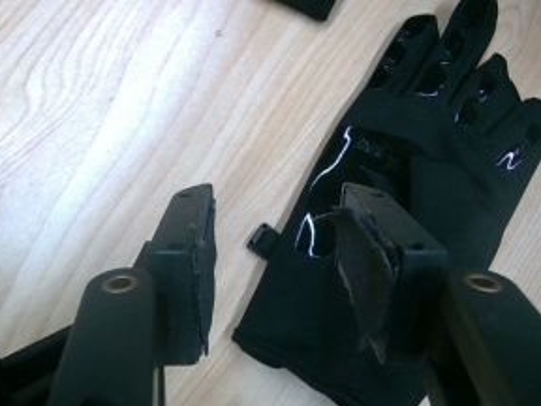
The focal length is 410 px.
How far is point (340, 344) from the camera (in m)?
0.162
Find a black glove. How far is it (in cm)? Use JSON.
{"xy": [442, 140], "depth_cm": 19.3}
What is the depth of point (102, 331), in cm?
6.2
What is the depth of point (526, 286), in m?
0.202
